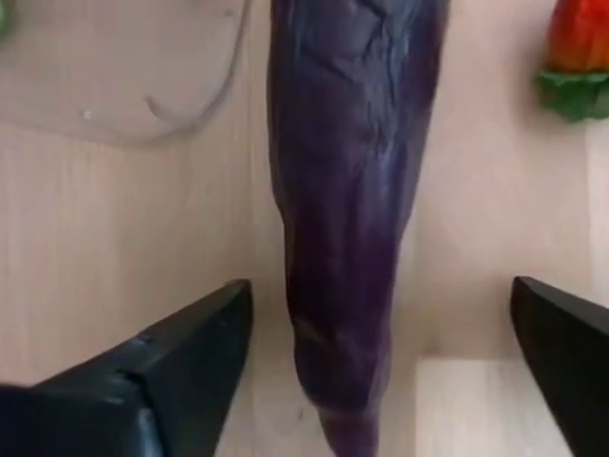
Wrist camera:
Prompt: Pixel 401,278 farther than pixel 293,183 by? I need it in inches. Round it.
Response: 1 inch

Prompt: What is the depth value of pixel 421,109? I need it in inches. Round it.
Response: 3 inches

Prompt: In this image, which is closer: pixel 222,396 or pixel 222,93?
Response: Pixel 222,396

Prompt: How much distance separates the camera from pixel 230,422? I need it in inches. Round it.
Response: 5 inches

